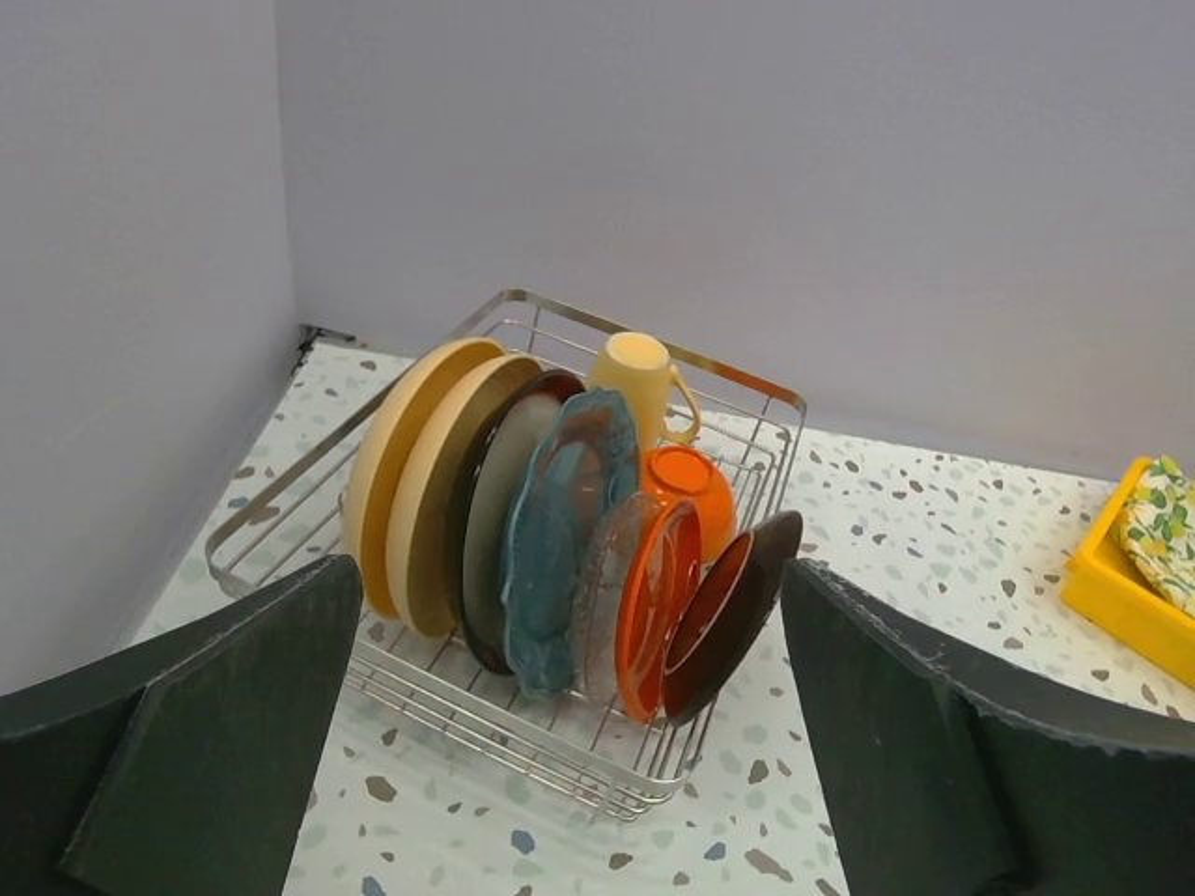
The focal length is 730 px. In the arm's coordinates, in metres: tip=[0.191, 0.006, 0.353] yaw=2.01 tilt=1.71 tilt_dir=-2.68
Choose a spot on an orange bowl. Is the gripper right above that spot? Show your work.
Orange bowl: pixel (678, 475)
Spot straight below the gripper: below the picture
Offset right in the picture: about 0.116 m
Offset up in the picture: about 0.339 m
Picture right, in the arm's axes = (cos(yaw), sin(yaw)) = (cos(2.01), sin(2.01)) = (-0.425, 0.905)
Picture up, in the arm's axes = (-sin(yaw), cos(yaw)) = (-0.905, -0.425)
Move = offset right * picture right + offset up * picture up = 0.116 * (-0.425, 0.905) + 0.339 * (-0.905, -0.425) = (-0.356, -0.039) m
Goal = tip + move = (0.191, 0.006) + (-0.356, -0.039) = (-0.165, -0.033) m
Distance to move = sqrt((-0.356)^2 + (-0.039)^2) = 0.358 m
Lined up (within 0.02 m)? 0.358 >= 0.02, so no
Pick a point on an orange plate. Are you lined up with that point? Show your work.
Orange plate: pixel (665, 570)
Spot straight below the gripper: below the picture
Offset right in the picture: about 0.091 m
Offset up in the picture: about 0.214 m
Picture right, in the arm's axes = (cos(yaw), sin(yaw)) = (cos(2.01), sin(2.01)) = (-0.425, 0.905)
Picture up, in the arm's axes = (-sin(yaw), cos(yaw)) = (-0.905, -0.425)
Move = offset right * picture right + offset up * picture up = 0.091 * (-0.425, 0.905) + 0.214 * (-0.905, -0.425) = (-0.232, -0.009) m
Goal = tip + move = (0.191, 0.006) + (-0.232, -0.009) = (-0.041, -0.003) m
Distance to move = sqrt((-0.232)^2 + (-0.009)^2) = 0.232 m
Lined up (within 0.02 m)? 0.232 >= 0.02, so no
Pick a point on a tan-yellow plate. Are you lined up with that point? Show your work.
Tan-yellow plate: pixel (421, 559)
Spot straight below the gripper: below the picture
Offset right in the picture: about -0.059 m
Offset up in the picture: about 0.175 m
Picture right, in the arm's axes = (cos(yaw), sin(yaw)) = (cos(2.01), sin(2.01)) = (-0.425, 0.905)
Picture up, in the arm's axes = (-sin(yaw), cos(yaw)) = (-0.905, -0.425)
Move = offset right * picture right + offset up * picture up = -0.059 * (-0.425, 0.905) + 0.175 * (-0.905, -0.425) = (-0.133, -0.128) m
Goal = tip + move = (0.191, 0.006) + (-0.133, -0.128) = (0.058, -0.122) m
Distance to move = sqrt((-0.133)^2 + (-0.128)^2) = 0.185 m
Lined up (within 0.02 m)? 0.185 >= 0.02, so no
